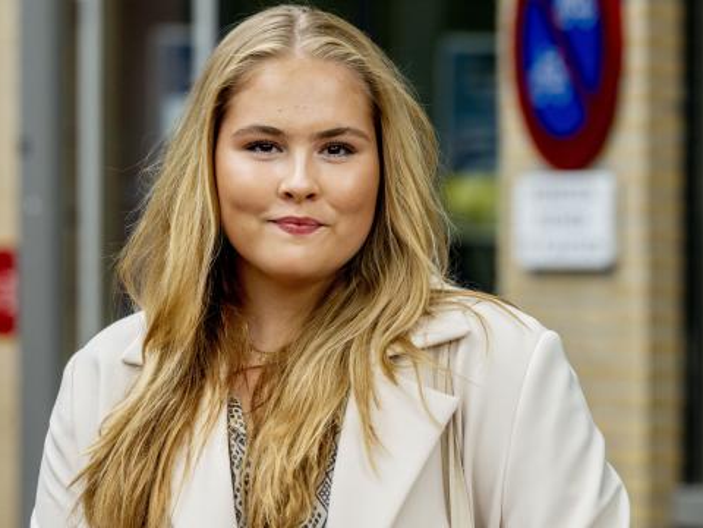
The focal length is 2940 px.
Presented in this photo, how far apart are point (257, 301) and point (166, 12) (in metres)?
7.23

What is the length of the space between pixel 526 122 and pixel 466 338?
5725 mm

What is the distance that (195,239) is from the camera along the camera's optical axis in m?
4.11

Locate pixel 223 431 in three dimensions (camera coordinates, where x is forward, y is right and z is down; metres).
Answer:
(4.01, -0.18, 0.23)

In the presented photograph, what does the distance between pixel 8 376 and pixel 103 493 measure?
27.9 feet

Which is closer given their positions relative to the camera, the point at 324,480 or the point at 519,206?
the point at 324,480

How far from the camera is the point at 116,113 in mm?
11177

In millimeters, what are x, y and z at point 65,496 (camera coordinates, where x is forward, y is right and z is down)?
(4199, -410, 332)

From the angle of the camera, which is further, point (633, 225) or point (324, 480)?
point (633, 225)

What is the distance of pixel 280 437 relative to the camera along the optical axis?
3.93 meters

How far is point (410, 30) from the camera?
10379 mm

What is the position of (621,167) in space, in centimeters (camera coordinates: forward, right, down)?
(930, 85, -30)

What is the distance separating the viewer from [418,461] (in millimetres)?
3884

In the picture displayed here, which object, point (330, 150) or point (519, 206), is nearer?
point (330, 150)

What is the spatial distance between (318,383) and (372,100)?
0.40 metres

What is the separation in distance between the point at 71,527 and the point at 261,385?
357 millimetres

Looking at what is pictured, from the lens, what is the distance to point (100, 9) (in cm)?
1090

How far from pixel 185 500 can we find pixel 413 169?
549 millimetres

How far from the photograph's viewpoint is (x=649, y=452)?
9293 millimetres

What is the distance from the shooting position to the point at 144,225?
427 centimetres

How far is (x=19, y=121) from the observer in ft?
28.2
